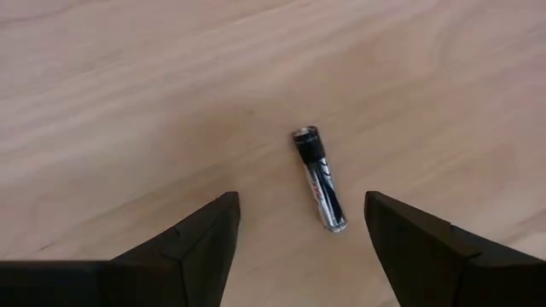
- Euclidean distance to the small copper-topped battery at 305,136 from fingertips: 1.1 inches.
